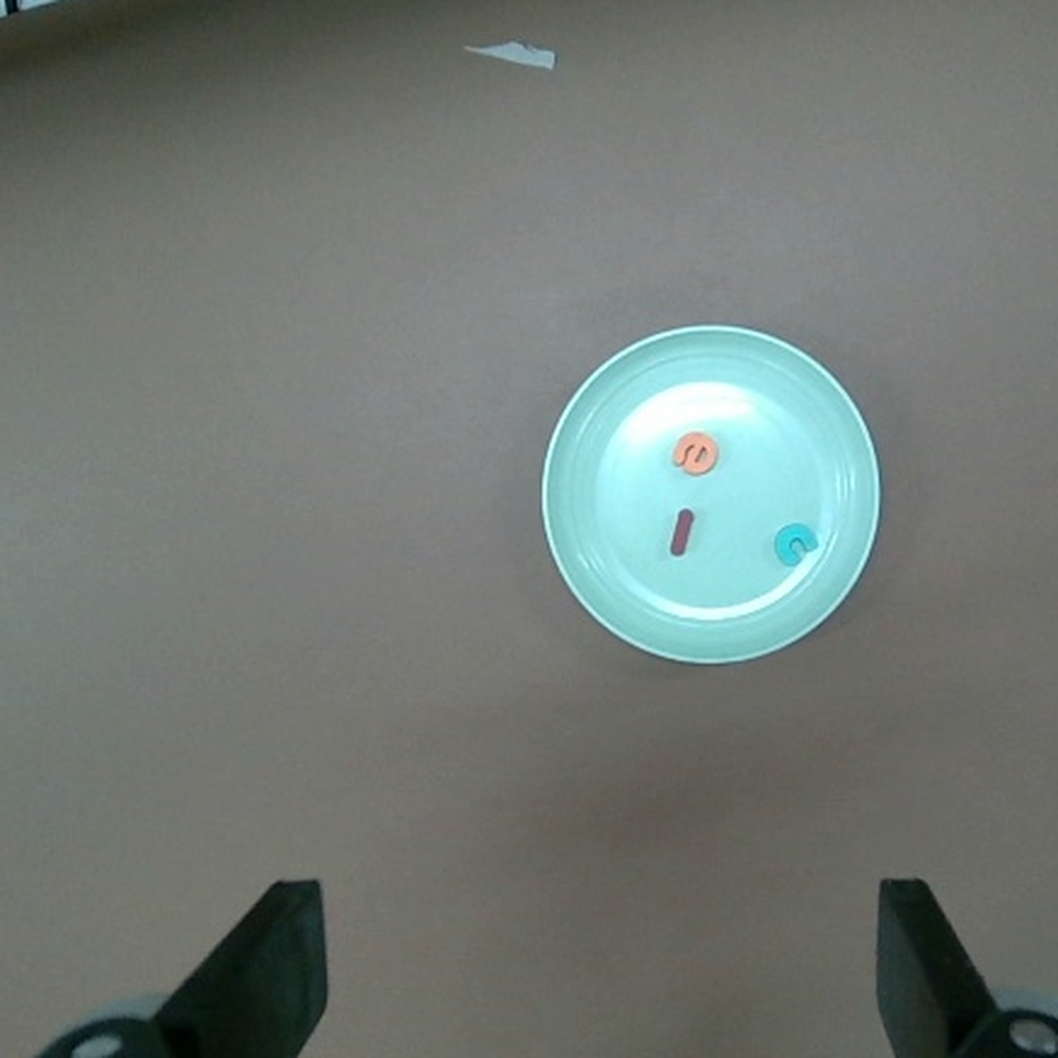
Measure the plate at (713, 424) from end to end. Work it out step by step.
True span: about 19.8 cm
Edges: (710, 325), (710, 662)
Span in pixels = 662 - 325 = 337 px
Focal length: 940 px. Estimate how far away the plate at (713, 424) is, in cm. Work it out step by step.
Distance from the camera = focal length * true span / span in pixels = 940 * 19.8 / 337 = 55.2 cm
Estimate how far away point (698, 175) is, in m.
0.56
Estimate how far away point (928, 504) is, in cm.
57.3
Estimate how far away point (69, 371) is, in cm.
57.2
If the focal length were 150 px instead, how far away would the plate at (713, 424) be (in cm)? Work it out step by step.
Distance from the camera = focal length * true span / span in pixels = 150 * 19.8 / 337 = 8.8 cm
